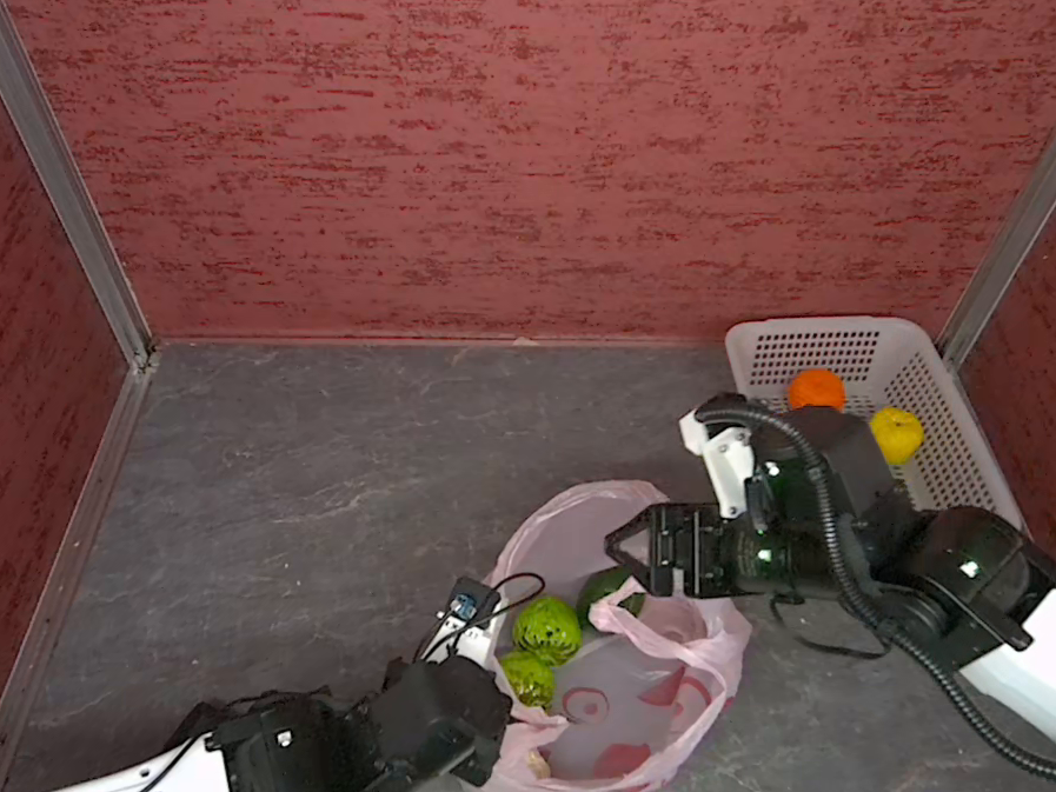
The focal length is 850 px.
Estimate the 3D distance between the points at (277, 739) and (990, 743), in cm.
39.0
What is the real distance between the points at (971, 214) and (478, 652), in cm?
90.2
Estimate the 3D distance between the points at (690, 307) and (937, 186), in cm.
34.3
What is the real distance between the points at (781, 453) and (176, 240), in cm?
91.2
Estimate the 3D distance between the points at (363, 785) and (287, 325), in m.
0.849
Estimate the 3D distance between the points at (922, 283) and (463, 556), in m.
0.748
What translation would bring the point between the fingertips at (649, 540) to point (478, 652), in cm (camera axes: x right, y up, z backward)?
-13.8, -7.7, 5.5
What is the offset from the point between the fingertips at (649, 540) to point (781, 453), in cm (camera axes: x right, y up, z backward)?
4.8, 7.7, 18.9
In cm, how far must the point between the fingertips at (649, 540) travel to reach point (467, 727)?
24.3
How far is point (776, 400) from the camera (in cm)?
117.3
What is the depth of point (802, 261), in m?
1.161
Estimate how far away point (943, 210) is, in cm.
110.1
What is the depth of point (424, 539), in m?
1.036
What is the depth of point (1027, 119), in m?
1.009
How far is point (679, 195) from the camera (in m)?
1.080
